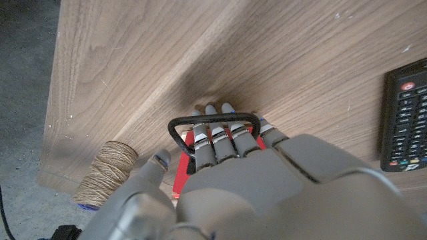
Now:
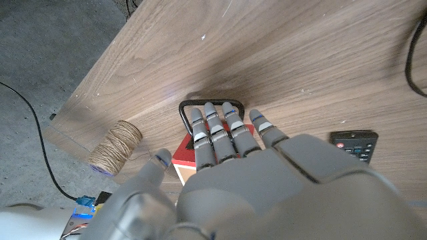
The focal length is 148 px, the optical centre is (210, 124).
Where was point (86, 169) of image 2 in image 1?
hidden
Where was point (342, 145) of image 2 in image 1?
[412, 85]
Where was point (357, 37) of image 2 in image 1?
out of view
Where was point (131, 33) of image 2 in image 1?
[74, 10]
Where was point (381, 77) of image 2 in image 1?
out of view
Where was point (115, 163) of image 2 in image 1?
[107, 194]
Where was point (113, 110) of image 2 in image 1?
[94, 131]
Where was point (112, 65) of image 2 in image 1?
[70, 70]
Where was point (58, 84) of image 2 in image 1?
hidden
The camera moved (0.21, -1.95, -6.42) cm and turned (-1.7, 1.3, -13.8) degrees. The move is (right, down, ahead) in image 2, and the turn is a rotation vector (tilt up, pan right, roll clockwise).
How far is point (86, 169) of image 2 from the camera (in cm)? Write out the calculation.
In image 1: hidden, so can't triangulate
Estimated depth ≈ 74.8 cm
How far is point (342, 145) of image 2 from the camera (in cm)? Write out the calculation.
In image 1: (412, 85)
Lens distortion: small
Corrected for the turn = (412, 85) rotated by (1.7, -1.3, 13.8) degrees = (407, 129)
Parallax in x = 407 - 342 = 65 px
Pixels from centre = 407 - 210 = 197 px
Depth = (focal length · move right - pixels from centre · move ahead) / parallax = (148 · 0.21 - 197 · (-6.42)) / 65 = (31.08 - (-1264.74)) / 65 = 1295.82 / 65 = 19.9 cm
